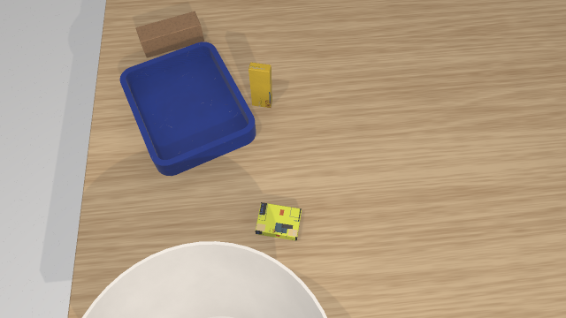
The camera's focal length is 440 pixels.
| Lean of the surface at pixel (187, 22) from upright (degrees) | 89 |
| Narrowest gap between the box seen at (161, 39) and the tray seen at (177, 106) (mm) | 27 |
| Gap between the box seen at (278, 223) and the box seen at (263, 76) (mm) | 153 |
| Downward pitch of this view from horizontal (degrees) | 62 |
